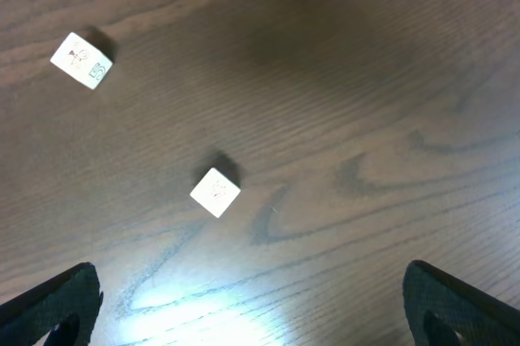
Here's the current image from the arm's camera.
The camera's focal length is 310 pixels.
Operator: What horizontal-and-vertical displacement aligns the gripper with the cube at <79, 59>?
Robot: Move 0.14 m left and 0.05 m up.
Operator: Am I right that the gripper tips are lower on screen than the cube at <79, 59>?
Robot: Yes.
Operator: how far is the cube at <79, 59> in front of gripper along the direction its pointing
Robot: About 0.20 m.
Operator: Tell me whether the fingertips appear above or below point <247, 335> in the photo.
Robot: In the photo, the fingertips are above point <247, 335>.
